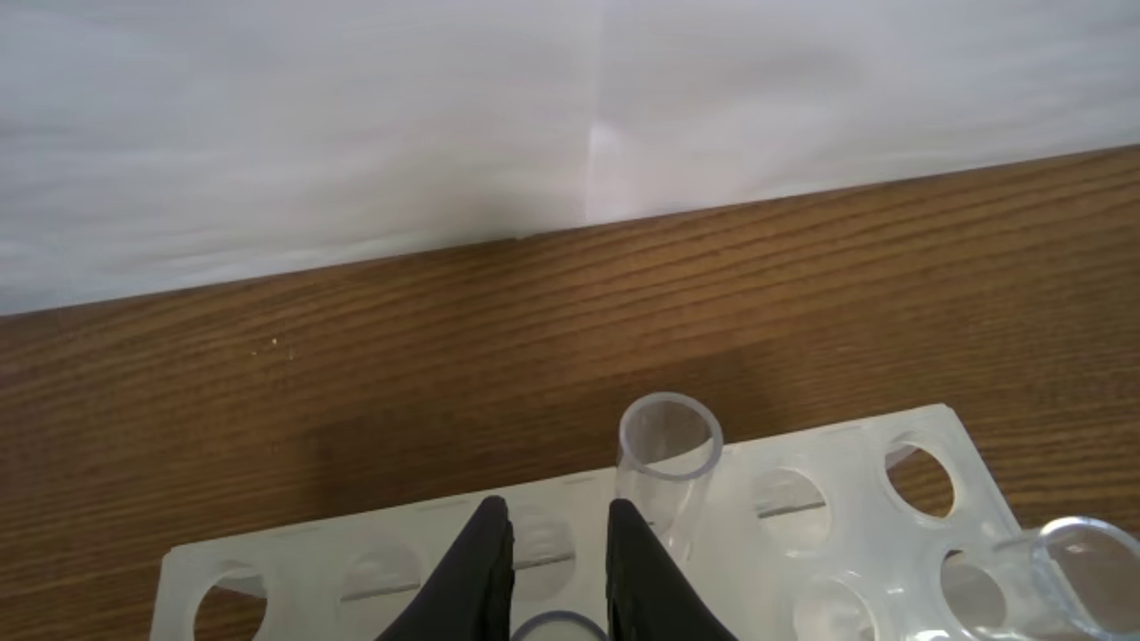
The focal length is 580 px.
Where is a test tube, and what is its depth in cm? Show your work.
Position in the image: (670, 437)
Edges: (619, 460), (706, 488)
Size in pixels = √((706 - 619)² + (488 - 460)²) = 91 px
Actual size ≈ 2.0 cm
Distance from the camera = focal length · actual size / size in pixels = 580 · 2.0 / 91 = 12.7 cm
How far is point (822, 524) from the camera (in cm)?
12.8
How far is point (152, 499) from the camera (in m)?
0.222
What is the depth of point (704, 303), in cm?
26.3
